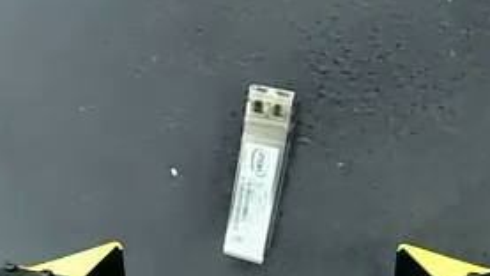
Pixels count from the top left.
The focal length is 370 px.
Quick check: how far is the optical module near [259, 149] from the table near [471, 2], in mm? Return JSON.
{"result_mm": 86}
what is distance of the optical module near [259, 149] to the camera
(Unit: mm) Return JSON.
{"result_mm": 116}
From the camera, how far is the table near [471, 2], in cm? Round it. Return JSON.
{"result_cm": 11}
